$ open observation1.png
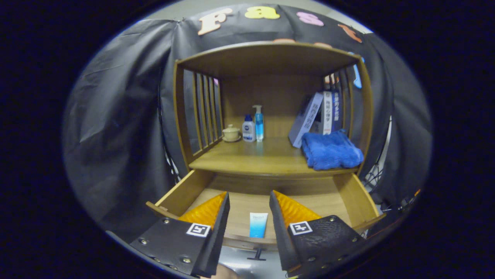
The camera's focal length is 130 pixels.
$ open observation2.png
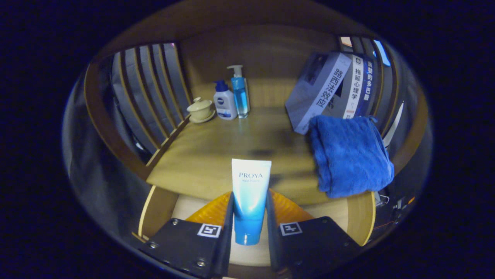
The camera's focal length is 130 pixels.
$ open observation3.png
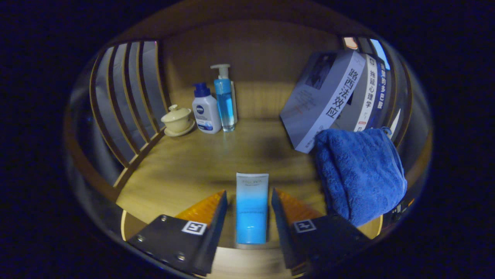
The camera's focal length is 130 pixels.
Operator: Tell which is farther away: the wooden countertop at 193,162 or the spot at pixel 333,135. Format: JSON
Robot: {"value": "wooden countertop at 193,162"}
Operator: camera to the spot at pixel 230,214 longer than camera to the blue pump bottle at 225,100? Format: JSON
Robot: {"value": false}
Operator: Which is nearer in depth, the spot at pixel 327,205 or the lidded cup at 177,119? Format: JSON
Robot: {"value": "spot at pixel 327,205"}
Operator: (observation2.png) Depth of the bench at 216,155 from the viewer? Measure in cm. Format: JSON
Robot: {"value_cm": 26.9}
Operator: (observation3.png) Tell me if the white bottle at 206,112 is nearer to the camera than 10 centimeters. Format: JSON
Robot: {"value": false}
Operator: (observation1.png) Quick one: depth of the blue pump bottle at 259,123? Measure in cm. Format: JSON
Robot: {"value_cm": 55.9}
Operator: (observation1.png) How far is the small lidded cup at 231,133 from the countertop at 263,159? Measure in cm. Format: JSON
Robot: {"value_cm": 24.4}
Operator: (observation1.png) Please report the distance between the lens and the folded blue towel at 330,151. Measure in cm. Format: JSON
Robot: {"value_cm": 28.5}
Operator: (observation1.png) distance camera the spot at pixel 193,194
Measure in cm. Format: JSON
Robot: {"value_cm": 33.9}
